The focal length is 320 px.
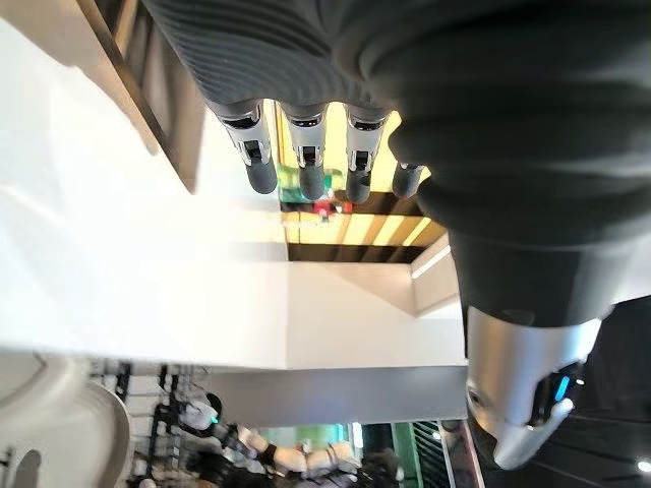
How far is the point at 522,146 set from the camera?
0.061 metres

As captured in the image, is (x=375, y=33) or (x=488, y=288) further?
(x=488, y=288)

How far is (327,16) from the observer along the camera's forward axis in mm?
65

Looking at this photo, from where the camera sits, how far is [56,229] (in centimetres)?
16.7

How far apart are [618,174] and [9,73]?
0.747ft

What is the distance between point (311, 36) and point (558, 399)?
0.151 metres

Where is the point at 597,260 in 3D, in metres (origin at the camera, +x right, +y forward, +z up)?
(0.058, 0.070, 0.000)

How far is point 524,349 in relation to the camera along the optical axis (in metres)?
0.096

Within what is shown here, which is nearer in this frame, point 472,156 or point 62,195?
point 472,156

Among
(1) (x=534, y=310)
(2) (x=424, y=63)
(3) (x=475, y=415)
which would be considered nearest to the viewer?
(2) (x=424, y=63)

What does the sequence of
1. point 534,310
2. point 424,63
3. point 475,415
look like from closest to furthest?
point 424,63, point 534,310, point 475,415

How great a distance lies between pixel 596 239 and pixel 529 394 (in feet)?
0.270

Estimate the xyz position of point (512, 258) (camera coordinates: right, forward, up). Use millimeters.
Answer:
(43, 77, 1)

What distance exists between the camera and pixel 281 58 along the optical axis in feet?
0.280

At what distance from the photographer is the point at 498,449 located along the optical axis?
0.162 m

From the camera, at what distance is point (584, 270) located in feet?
0.237

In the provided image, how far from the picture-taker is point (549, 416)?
5.30 inches

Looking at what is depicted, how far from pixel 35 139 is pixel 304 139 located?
0.435 ft

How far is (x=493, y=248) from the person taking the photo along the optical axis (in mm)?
78

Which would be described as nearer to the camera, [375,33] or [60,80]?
[375,33]

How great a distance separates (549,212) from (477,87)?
3.0cm

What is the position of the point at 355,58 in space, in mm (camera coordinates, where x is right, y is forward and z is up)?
(5, 70, 44)
